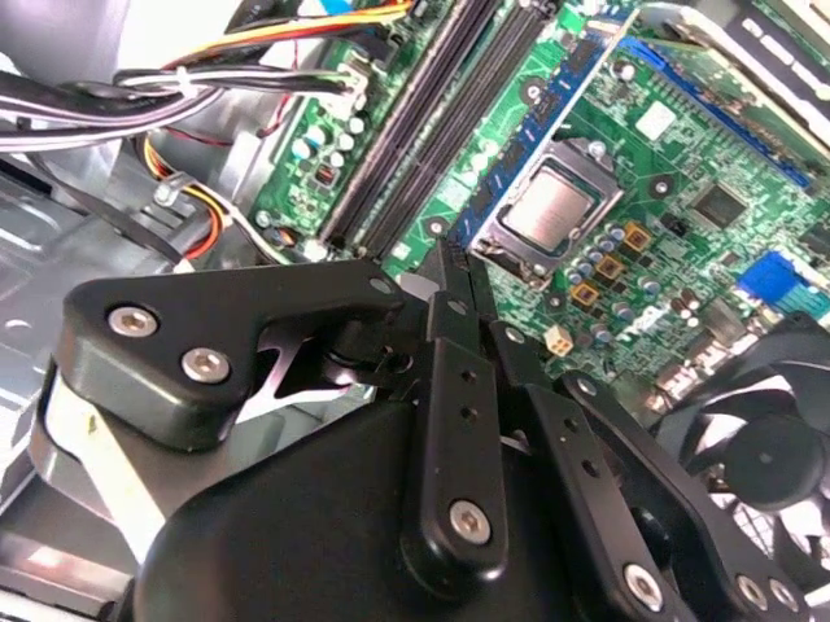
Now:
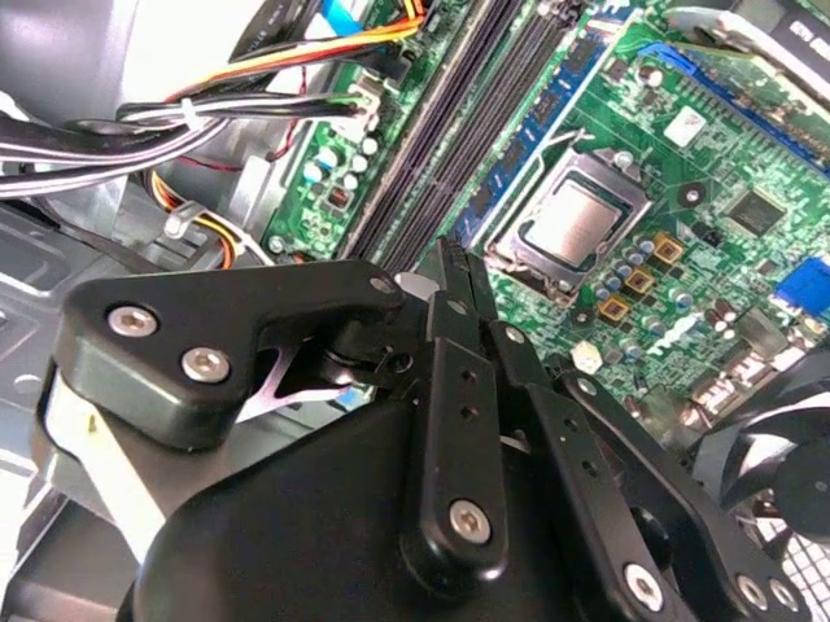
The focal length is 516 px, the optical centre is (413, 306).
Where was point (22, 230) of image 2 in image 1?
[13, 194]
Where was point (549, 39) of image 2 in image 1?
[529, 30]
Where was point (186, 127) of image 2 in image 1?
[180, 95]
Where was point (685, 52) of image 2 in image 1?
[654, 47]
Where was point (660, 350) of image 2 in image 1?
[629, 336]
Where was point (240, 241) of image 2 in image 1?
[228, 213]
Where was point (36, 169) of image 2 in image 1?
[33, 126]
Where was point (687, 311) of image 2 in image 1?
[655, 299]
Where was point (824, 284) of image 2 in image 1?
[781, 276]
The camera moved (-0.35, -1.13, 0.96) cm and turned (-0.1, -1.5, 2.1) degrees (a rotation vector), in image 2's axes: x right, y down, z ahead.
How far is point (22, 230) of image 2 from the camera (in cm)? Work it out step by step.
In image 1: (13, 194)
Lens distortion: small
Without the rotation = (13, 194) rotated by (0.1, 1.5, -2.1) degrees = (30, 209)
Disparity in y = 209 - 230 = -21 px
Pixels from centre = 209 - 306 = -97 px
Depth = (focal length * move down - pixels from centre * move ahead) / disparity = (516 * (-1.13) - (-97) * 0.96) / (-21) = (-583.08 - (-93.12)) / (-21) = -489.96 / (-21) = 23.3 cm
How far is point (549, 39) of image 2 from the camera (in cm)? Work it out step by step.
In image 1: (529, 30)
Lens distortion: small
Without the rotation = (529, 30) rotated by (0.1, 1.5, -2.1) degrees = (533, 23)
Disparity in x = 533 - 549 = -16 px
Pixels from centre = 533 - 413 = 120 px
Depth = (focal length * move right - pixels from centre * move ahead) / disparity = (516 * (-0.35) - 120 * 0.96) / (-16) = (-180.6 - 115.2) / (-16) = -295.8 / (-16) = 18.5 cm
